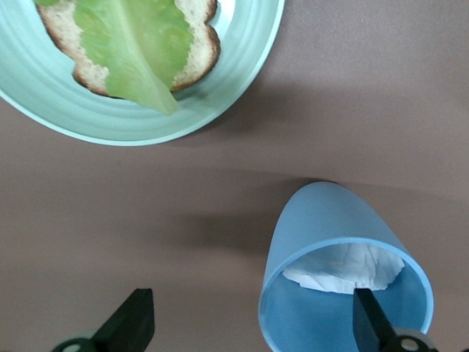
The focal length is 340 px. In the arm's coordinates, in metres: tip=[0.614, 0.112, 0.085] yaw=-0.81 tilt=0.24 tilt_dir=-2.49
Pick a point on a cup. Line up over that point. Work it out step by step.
Cup: at (304, 323)
Spot straight below the gripper: (254, 295)
Offset right in the image: about 0.026 m
Offset up in the image: about -0.033 m
Image right, in the arm's axes = (cos(yaw), sin(yaw)) = (cos(-0.81), sin(-0.81)) = (0.689, -0.724)
Image up, in the arm's axes = (-sin(yaw), cos(yaw)) = (0.724, 0.689)
Move = offset right * image right + offset up * image up = 0.026 * (0.689, -0.724) + (-0.033) * (0.724, 0.689) = (-0.006, -0.042) m
Target = tip + move = (0.614, 0.112) + (-0.006, -0.042) = (0.608, 0.070) m
Distance to move = sqrt((-0.006)^2 + (-0.042)^2) = 0.042 m
Lined up before the move (within 0.02 m)? 0.042 >= 0.02, so no
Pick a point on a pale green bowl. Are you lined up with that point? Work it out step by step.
Pale green bowl: at (32, 78)
Spot straight below the gripper: (254, 295)
Offset right in the image: about -0.142 m
Offset up in the image: about 0.100 m
Image right, in the arm's axes = (cos(yaw), sin(yaw)) = (cos(-0.81), sin(-0.81)) = (0.689, -0.724)
Image up, in the arm's axes = (-sin(yaw), cos(yaw)) = (0.724, 0.689)
Move = offset right * image right + offset up * image up = -0.142 * (0.689, -0.724) + 0.100 * (0.724, 0.689) = (-0.025, 0.172) m
Target = tip + move = (0.614, 0.112) + (-0.025, 0.172) = (0.589, 0.284) m
Distance to move = sqrt((-0.025)^2 + 0.172^2) = 0.174 m
Lined up (within 0.02 m)? 0.174 >= 0.02, so no
